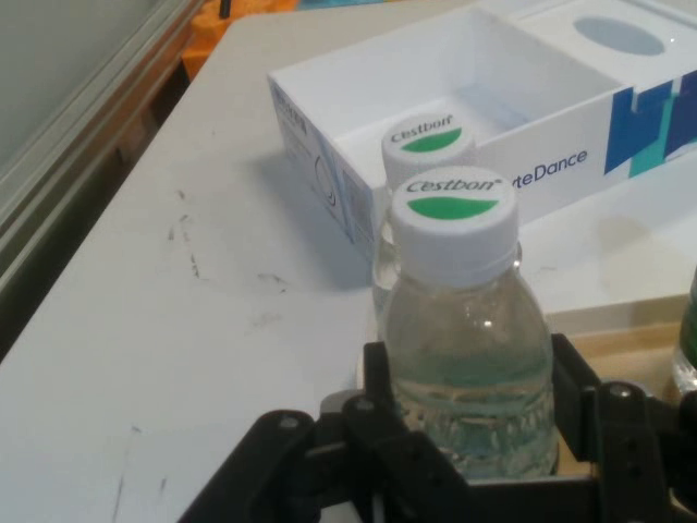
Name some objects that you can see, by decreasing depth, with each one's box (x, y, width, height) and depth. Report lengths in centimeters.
orange plastic object: [182, 0, 117, 80], 97.2 cm
white cardboard box: [269, 0, 428, 258], 50.1 cm

